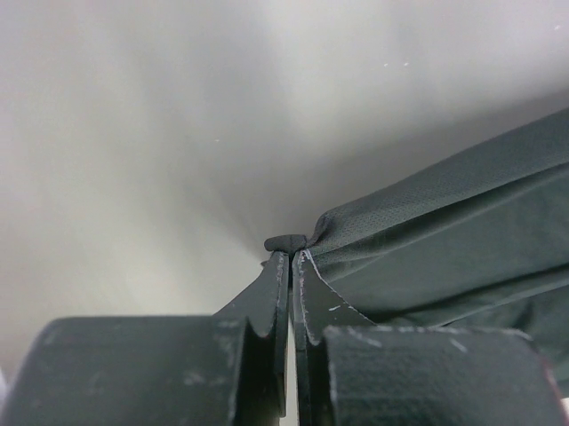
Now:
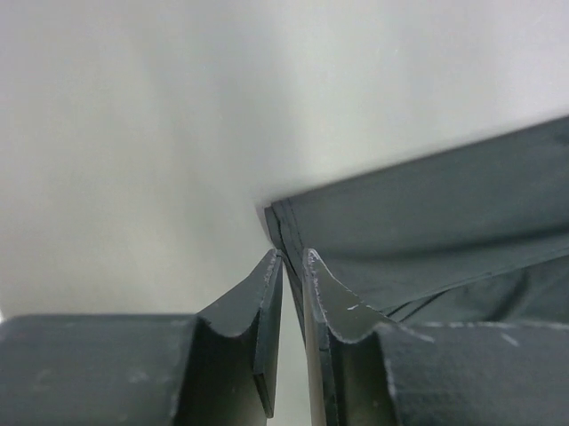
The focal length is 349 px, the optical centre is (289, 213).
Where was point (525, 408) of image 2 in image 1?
on the gripper
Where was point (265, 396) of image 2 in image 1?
on the gripper
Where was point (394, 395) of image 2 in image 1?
on the gripper
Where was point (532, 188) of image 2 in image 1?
[539, 218]
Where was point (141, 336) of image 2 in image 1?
on the gripper
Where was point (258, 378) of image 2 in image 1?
on the gripper
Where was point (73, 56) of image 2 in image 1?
[46, 80]
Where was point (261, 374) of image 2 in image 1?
on the gripper
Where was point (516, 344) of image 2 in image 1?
on the gripper
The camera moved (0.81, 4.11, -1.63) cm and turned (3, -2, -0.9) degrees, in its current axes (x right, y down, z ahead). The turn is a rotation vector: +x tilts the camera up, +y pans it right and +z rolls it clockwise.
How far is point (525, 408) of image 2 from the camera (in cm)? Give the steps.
Same point in image 1: it moves with the camera, so can't triangulate
Depth by eye ≈ 2.9 cm
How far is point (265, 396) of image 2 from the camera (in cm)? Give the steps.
Same point in image 1: it moves with the camera, so can't triangulate
Depth by eye ≈ 8.1 cm
